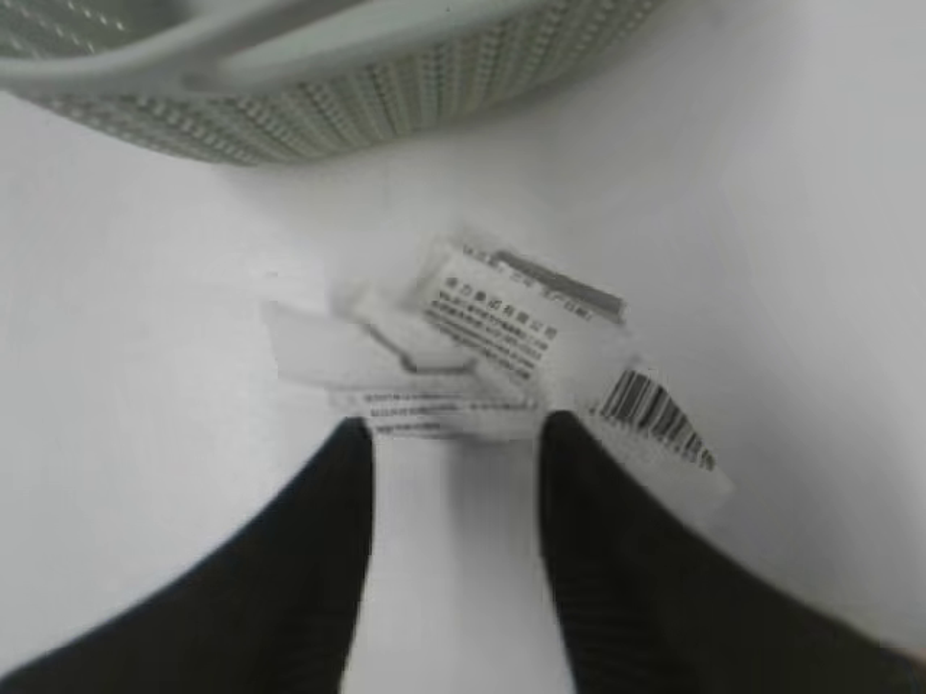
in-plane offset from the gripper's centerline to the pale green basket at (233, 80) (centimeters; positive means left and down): 3, -6
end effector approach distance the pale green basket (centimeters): 1
